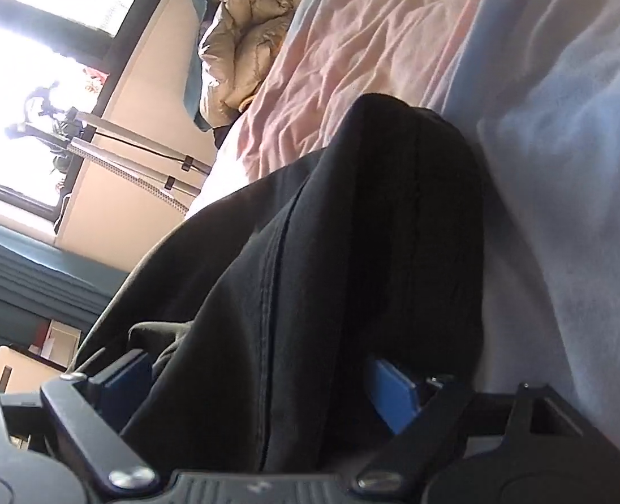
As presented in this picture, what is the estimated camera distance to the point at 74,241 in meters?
1.652

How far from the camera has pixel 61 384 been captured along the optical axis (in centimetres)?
7.9

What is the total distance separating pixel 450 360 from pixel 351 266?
45 mm

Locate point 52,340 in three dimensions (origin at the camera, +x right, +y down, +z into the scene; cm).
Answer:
(-111.5, 39.4, 157.4)

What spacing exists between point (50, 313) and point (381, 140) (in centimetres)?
201.9

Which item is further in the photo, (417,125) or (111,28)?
(111,28)

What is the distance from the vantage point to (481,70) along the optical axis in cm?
17.5

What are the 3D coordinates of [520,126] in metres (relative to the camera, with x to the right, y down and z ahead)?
(0.086, -0.050, 0.149)

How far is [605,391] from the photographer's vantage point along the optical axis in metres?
0.086

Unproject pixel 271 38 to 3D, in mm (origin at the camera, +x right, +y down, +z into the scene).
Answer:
(-84, -532, 953)

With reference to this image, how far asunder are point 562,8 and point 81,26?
69.96 inches

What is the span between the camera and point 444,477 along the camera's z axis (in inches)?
2.19

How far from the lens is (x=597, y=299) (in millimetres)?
99

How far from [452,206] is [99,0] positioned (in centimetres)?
177.2

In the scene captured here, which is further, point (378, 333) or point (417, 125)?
point (417, 125)

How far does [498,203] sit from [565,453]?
10.7cm

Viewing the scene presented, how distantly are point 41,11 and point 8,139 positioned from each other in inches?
25.59

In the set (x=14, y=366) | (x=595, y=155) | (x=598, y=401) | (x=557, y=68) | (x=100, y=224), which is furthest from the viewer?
(x=100, y=224)

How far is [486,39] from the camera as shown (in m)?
0.175

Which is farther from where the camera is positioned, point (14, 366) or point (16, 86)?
point (16, 86)

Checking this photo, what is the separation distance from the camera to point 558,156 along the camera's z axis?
12.9 cm

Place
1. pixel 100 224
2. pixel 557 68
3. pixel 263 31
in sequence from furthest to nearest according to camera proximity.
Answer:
1. pixel 100 224
2. pixel 263 31
3. pixel 557 68

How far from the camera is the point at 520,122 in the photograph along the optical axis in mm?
150
